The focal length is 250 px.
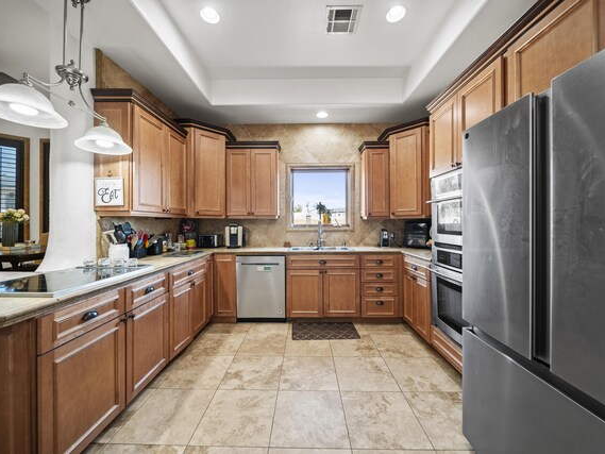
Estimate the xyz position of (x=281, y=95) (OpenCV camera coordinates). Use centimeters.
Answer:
(-27, -170, 323)

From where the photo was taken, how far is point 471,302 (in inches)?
52.7

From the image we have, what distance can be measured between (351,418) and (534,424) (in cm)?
99

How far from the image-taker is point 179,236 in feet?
11.1

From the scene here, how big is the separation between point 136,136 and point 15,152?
237 centimetres

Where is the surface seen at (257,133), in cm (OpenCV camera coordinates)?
(-69, -145, 388)

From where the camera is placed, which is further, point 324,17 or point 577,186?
point 324,17

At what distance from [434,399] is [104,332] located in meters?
2.18

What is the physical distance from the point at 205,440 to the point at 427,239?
3010 millimetres

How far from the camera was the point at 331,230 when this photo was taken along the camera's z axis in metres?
3.84

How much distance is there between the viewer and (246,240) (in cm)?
383

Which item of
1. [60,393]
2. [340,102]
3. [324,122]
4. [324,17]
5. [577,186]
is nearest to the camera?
[577,186]

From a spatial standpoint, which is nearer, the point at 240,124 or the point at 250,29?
the point at 250,29

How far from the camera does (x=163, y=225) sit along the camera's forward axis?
317 cm

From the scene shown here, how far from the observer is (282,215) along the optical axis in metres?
3.86

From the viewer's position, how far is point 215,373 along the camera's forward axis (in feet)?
6.89

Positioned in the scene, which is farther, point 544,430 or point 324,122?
point 324,122

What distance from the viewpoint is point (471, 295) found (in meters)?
1.34

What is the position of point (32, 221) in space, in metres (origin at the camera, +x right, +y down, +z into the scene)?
(-3.48, -0.07, 3.22)

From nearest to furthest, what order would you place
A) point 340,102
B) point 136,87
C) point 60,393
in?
point 60,393 → point 136,87 → point 340,102

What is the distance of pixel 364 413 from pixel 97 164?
2849mm

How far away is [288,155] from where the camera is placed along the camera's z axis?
12.7ft

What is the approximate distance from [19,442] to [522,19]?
322 centimetres
